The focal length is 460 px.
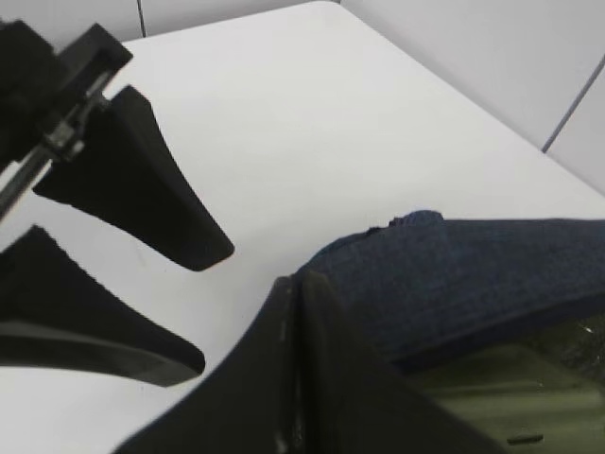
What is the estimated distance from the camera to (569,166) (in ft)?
1.740

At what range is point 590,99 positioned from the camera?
48.2cm

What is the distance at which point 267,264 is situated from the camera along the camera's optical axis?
0.416m

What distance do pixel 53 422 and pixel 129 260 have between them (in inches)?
5.24

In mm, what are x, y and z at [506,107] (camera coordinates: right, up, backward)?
(247, 125, -571)

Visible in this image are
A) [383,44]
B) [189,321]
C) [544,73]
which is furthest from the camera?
[383,44]

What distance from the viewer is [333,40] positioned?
705 millimetres

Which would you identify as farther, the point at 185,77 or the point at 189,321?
the point at 185,77

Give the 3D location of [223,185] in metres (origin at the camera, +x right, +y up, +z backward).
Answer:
(-0.084, 0.025, -0.480)

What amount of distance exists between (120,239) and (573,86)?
47.8cm

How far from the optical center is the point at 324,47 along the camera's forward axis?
0.687 m

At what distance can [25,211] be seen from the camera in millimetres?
424

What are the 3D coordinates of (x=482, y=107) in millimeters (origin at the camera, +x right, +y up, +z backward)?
(230, 132, -603)

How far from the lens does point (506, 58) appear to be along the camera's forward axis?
545 millimetres

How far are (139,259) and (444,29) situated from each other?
47.3cm

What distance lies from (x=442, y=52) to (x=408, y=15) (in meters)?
0.077

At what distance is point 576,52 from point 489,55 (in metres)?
0.106

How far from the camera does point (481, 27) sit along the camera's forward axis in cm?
55.8

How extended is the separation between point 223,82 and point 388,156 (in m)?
0.239

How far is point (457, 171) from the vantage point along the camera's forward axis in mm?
524

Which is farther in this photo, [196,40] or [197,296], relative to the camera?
[196,40]

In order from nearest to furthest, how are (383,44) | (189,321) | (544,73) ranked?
(189,321), (544,73), (383,44)
